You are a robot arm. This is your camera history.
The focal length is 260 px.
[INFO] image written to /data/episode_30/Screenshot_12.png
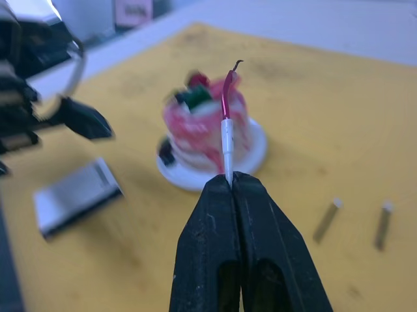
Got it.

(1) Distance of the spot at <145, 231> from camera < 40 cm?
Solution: yes
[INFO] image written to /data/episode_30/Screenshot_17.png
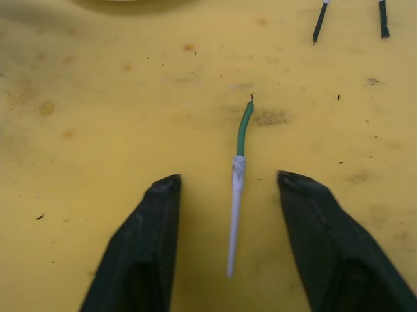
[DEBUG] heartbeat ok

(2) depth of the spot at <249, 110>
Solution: 11.7 cm
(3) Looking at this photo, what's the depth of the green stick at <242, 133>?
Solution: 11.0 cm
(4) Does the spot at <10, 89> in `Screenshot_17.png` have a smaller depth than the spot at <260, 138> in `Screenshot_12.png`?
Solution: yes
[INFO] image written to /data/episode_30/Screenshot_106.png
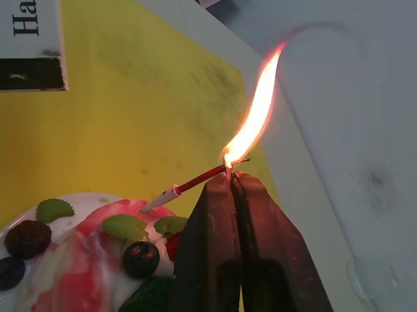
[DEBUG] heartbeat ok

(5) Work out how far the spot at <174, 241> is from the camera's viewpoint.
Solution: 11.6 cm
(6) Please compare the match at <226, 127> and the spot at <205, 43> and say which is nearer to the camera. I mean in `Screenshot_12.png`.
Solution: the match at <226, 127>
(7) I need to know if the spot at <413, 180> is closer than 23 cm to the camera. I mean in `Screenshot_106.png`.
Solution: no
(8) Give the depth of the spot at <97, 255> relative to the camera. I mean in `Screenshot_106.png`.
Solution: 10.4 cm
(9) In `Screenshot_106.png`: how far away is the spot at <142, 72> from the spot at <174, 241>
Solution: 23.2 cm
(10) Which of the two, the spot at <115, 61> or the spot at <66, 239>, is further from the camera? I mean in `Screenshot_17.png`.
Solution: the spot at <115, 61>
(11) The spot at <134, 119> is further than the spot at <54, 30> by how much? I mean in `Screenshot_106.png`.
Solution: 15.5 cm
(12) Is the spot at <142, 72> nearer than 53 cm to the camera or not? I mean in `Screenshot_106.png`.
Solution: yes
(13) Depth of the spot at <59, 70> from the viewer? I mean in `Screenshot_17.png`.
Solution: 13.4 cm
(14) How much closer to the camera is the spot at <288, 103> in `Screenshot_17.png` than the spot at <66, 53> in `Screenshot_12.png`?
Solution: 11.4 cm
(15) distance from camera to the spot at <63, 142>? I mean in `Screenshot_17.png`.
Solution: 11.3 cm
